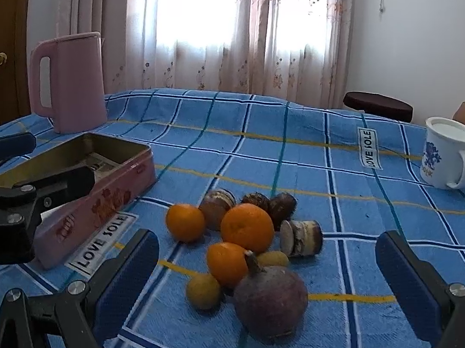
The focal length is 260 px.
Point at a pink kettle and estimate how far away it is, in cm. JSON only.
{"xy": [67, 84], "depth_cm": 42.1}
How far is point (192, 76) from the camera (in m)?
1.343
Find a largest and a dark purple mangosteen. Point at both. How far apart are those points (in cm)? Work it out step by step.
Largest: pixel (246, 227), depth ~ 21.0 cm
Dark purple mangosteen: pixel (271, 302), depth ~ 13.7 cm
Gap in the image plane ~ 3.3 cm
Depth gap = 21.0 - 13.7 = 7.3 cm
Total distance = sqrt(gap in the image plane**2 + depth gap**2) = sqrt(3.3**2 + 7.3**2) = 8.0 cm
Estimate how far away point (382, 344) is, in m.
0.137
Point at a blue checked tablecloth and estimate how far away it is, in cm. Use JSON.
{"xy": [349, 170], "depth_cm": 39.5}
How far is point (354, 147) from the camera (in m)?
0.452
